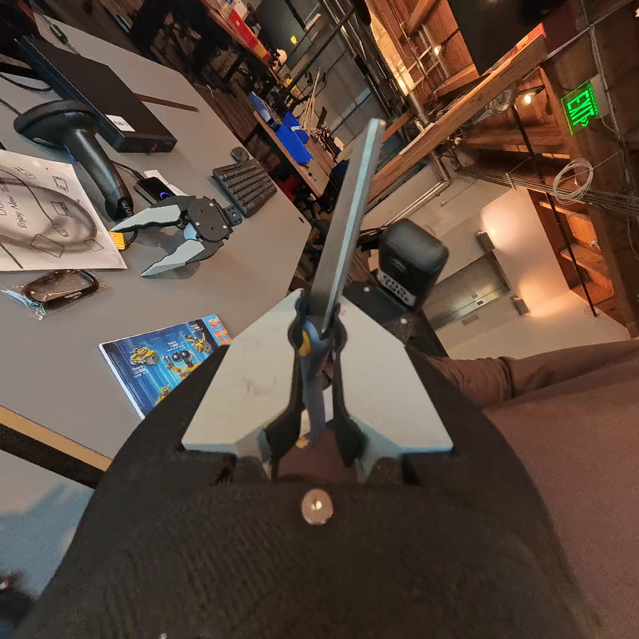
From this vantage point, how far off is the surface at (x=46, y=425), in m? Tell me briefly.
About 0.243 m from the camera.
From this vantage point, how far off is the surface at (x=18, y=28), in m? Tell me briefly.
About 0.454 m from the camera.
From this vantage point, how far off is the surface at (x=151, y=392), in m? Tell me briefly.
About 0.324 m from the camera.
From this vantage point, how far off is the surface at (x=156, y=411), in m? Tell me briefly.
About 0.072 m from the camera.
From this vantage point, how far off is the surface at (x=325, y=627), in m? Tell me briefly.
About 0.038 m from the camera.
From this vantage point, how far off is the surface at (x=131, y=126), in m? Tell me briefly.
About 0.530 m from the camera.
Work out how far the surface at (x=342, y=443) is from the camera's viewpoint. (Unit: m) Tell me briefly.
Maybe 0.077 m.
